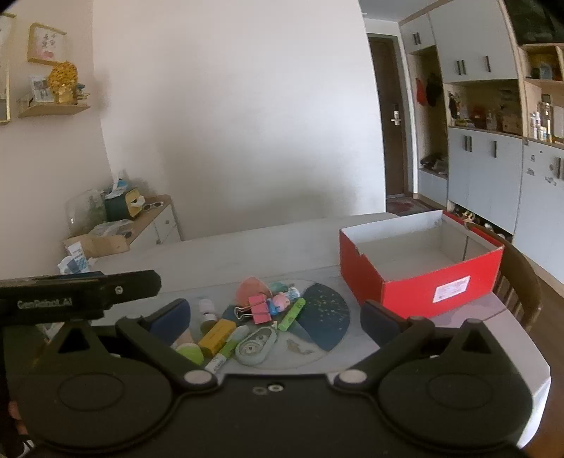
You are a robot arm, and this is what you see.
Say which is more distant from the camera: the spot at <384, 124> or the spot at <77, 143>. -> spot at <384, 124>
Quick one: depth of the spot at <228, 21>, in centimetres? Just the number. -> 102.2
Point to any table. -> <247, 254>
Where in the image can you see the empty red box? -> <420, 282>
